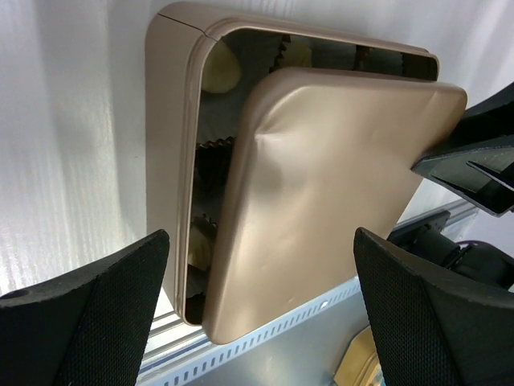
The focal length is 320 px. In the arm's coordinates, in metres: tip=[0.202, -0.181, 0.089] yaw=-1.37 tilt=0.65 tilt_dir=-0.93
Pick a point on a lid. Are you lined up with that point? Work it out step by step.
Lid: at (331, 141)
Where the gripper would land, going straight down: (248, 224)
Offset right in the image: about 0.049 m
Offset up in the image: about 0.032 m
Image right, in the arm's axes = (cos(yaw), sin(yaw)) = (cos(-1.37), sin(-1.37)) = (0.199, -0.980)
Image up, in the arm's axes = (-sin(yaw), cos(yaw)) = (0.980, 0.199)
Move = offset right * image right + offset up * image up = 0.049 * (0.199, -0.980) + 0.032 * (0.980, 0.199) = (0.041, -0.042) m
Target = tip + move = (0.202, -0.181) + (0.041, -0.042) = (0.243, -0.223) m
Length of the move = sqrt(0.041^2 + (-0.042)^2) = 0.059 m
Lined up (within 0.02 m)? 0.059 >= 0.02, so no
